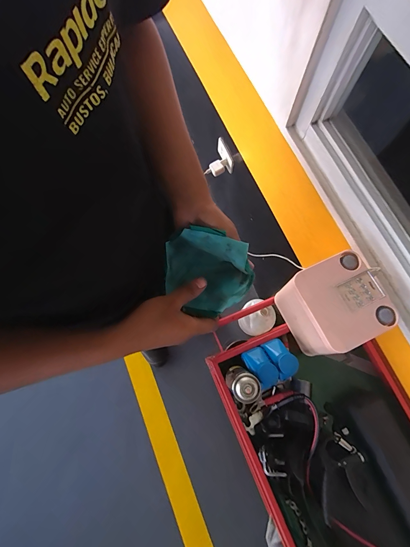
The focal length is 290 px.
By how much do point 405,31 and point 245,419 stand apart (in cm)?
69.1

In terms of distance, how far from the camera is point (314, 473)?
0.578 meters

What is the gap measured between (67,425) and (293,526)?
5.927ft

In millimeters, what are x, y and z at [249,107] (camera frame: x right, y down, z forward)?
(122, -456, 790)

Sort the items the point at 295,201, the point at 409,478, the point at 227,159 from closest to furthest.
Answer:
the point at 409,478
the point at 295,201
the point at 227,159

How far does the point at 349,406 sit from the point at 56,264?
2.086 feet

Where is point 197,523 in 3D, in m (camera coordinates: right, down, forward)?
(-0.031, 1.003, 1.158)

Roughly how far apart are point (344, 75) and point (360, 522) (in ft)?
2.814

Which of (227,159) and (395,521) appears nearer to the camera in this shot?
(395,521)

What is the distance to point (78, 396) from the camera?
2110 millimetres

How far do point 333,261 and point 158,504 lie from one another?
1731 mm

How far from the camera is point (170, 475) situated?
1202mm

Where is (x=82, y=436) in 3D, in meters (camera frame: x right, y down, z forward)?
(-0.809, 1.071, 1.898)

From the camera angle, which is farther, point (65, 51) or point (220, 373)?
point (220, 373)

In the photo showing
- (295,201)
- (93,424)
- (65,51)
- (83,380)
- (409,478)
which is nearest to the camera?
(65,51)

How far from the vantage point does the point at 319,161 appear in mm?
619

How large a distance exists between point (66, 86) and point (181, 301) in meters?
0.263

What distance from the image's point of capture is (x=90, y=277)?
388mm

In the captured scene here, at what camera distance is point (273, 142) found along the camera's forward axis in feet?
2.412

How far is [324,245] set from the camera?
0.671 m

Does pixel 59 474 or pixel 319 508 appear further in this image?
pixel 59 474

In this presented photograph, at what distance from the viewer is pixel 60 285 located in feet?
1.195

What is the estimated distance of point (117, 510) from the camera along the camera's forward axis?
1.537 meters
